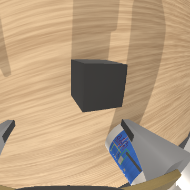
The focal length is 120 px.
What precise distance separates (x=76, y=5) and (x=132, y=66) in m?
0.102

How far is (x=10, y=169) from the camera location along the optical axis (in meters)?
0.134

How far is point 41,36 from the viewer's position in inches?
3.91

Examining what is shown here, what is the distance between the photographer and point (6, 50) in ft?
0.290

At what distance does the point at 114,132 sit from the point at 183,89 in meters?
0.219

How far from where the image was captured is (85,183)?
0.740 feet

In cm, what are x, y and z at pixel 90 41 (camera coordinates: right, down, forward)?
(-0.3, -5.7, 12.2)

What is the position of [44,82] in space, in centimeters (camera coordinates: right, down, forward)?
(-5.2, -1.3, 11.6)

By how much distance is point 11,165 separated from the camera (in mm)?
133

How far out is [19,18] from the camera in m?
0.083

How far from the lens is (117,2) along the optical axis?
118 mm

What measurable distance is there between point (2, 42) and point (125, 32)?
0.139 metres

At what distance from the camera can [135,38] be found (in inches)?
5.68

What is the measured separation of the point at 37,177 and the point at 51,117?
0.134 metres

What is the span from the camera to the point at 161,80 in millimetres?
195

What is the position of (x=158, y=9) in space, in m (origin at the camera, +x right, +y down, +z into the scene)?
(0.112, -0.134, 0.146)

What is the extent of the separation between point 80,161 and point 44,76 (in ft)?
0.503
